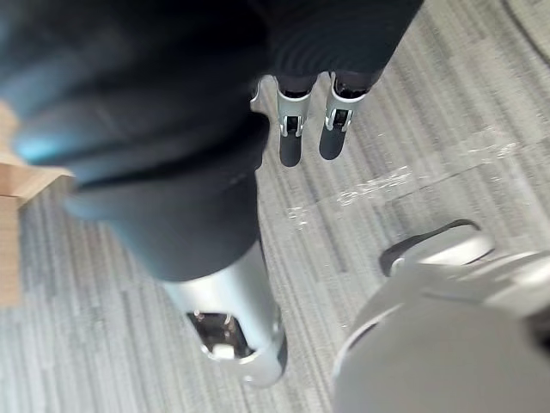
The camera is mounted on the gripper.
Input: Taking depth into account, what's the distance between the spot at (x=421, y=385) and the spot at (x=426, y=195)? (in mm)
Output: 499 mm
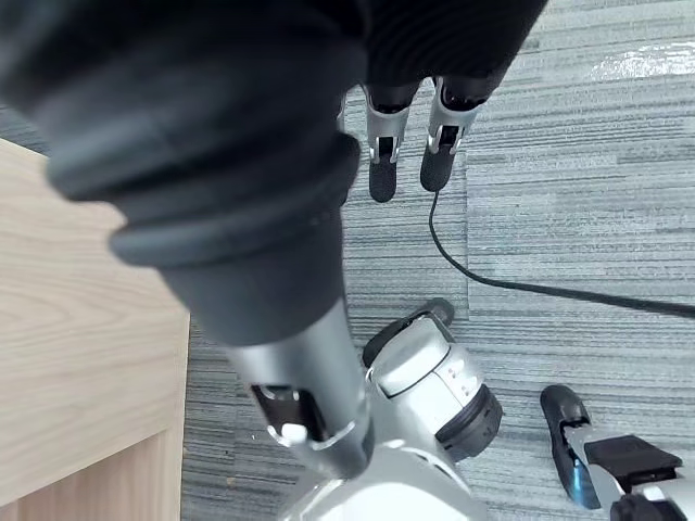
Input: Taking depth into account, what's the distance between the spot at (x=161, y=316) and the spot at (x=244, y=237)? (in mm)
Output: 676 mm
